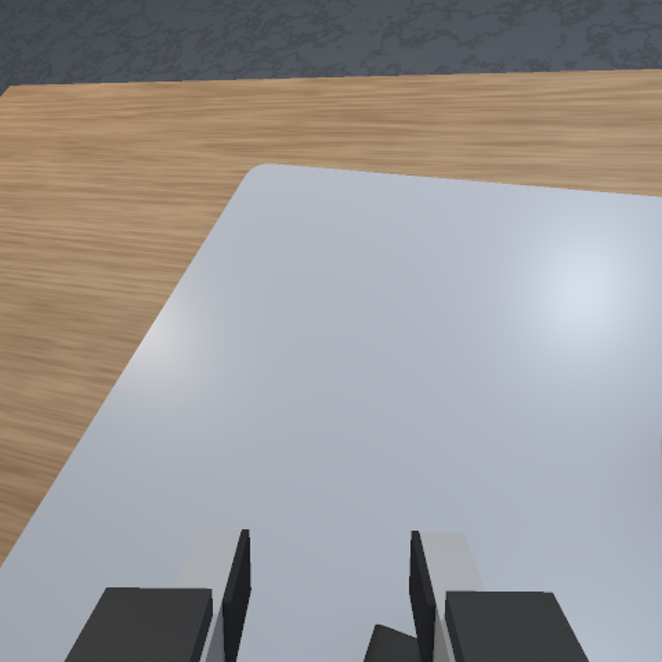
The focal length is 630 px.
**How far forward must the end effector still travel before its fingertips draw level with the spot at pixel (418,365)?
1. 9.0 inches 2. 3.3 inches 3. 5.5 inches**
1.

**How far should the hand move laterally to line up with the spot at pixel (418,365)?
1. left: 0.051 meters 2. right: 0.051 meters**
2.

